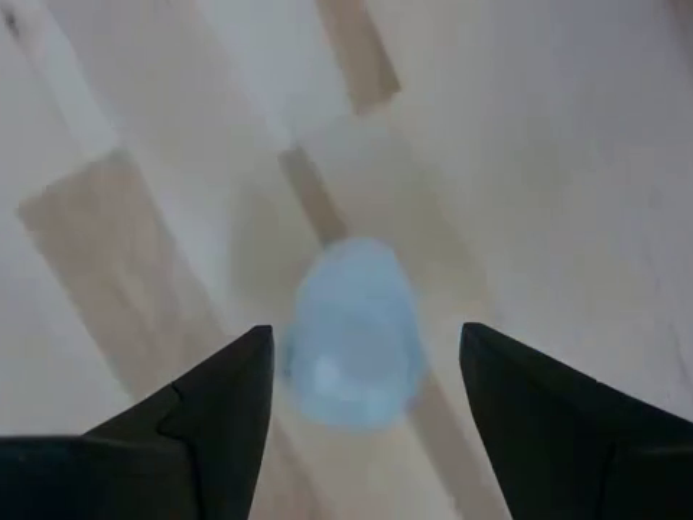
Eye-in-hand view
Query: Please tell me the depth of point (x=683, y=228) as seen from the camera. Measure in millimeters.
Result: approximately 150 millimeters
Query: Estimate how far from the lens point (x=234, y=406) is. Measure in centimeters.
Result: approximately 7.3 centimeters
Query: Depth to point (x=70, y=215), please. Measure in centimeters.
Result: approximately 15.8 centimeters
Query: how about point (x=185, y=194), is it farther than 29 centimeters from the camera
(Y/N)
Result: N
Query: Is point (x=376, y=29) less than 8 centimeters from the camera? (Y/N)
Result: N
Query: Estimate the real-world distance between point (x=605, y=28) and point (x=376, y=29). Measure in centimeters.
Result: approximately 6.6 centimeters
